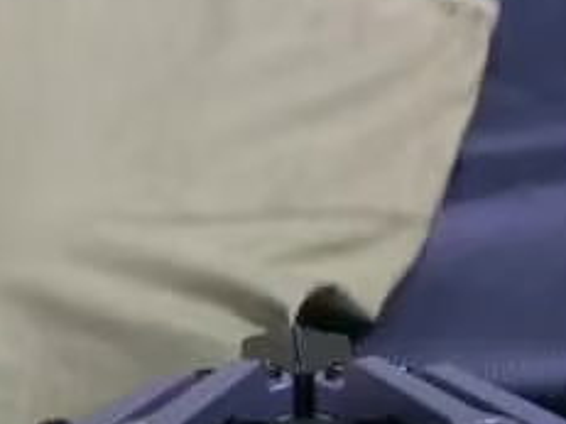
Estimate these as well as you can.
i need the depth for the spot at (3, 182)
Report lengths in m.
The spot at (3, 182) sits about 0.347 metres away.
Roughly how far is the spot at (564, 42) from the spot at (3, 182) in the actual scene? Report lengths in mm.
My estimate is 260 millimetres.
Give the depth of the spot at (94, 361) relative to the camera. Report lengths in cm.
Approximately 29.3 centimetres.
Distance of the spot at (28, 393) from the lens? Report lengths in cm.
It's 28.8 centimetres away.
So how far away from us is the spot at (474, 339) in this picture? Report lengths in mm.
That's 285 millimetres.
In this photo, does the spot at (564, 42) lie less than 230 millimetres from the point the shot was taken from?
Nope.
